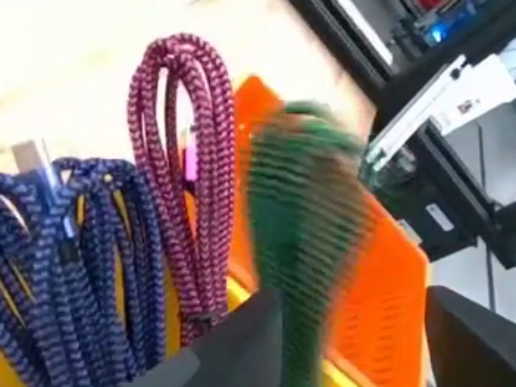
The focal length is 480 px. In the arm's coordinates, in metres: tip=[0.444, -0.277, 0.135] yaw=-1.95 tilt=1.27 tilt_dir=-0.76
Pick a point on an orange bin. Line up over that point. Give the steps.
Orange bin: pixel (377, 334)
Where the gripper would land: (312, 330)
Offset right in the picture ≈ 0.123 m
Offset up in the picture ≈ 0.074 m
Picture right, in the arm's axes = (cos(yaw), sin(yaw)) = (cos(-1.95), sin(-1.95)) = (-0.370, -0.929)
Picture up, in the arm's axes = (-sin(yaw), cos(yaw)) = (0.929, -0.370)
Move = offset right × picture right + offset up × picture up = 0.123 × (-0.370, -0.929) + 0.074 × (0.929, -0.370) = (0.023, -0.142) m
New position = tip + move = (0.444, -0.277) + (0.023, -0.142) = (0.467, -0.419) m
Length of the move = √(0.023² + (-0.142)²) = 0.144 m
Already lined up (within 0.02 m)? 0.144 ≥ 0.02, so no
